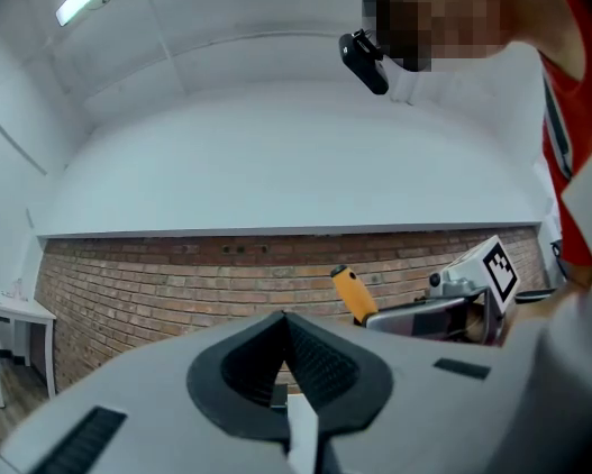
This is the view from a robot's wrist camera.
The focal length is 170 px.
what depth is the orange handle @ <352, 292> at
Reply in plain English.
The camera's distance to the orange handle @ <352, 292> comes out to 16.3cm.
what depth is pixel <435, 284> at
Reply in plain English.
The camera's distance to pixel <435, 284> comes out to 18.7cm.
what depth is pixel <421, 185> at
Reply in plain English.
The camera's distance to pixel <421, 185> comes out to 86.8cm.
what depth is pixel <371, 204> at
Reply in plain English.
The camera's distance to pixel <371, 204> comes out to 79.6cm.
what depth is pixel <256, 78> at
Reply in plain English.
The camera's distance to pixel <256, 78> comes out to 133.3cm.
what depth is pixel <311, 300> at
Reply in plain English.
The camera's distance to pixel <311, 300> comes out to 75.4cm.
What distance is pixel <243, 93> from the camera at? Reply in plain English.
Pixel <243, 93> appears at a camera distance of 121.6cm.
